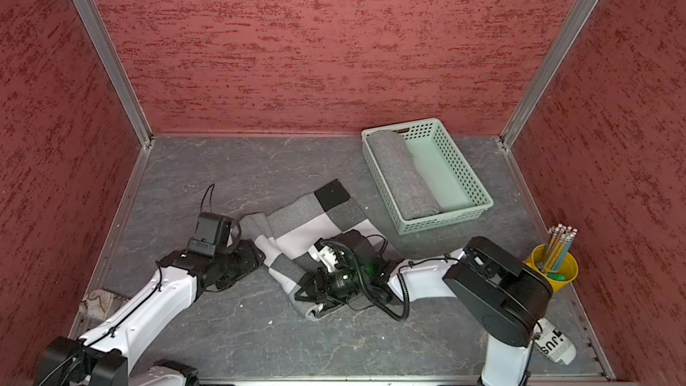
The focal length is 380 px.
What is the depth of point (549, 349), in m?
0.805
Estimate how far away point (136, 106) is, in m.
1.167
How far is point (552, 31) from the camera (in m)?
0.988
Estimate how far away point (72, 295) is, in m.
0.893
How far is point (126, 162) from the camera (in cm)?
116.4
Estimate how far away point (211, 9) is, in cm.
93.0
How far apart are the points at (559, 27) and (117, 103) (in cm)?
122.4
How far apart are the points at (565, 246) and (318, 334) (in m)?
0.570
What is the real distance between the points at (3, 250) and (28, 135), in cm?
22.2
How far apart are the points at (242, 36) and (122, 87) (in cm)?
39.3
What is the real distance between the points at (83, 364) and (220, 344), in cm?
42.3
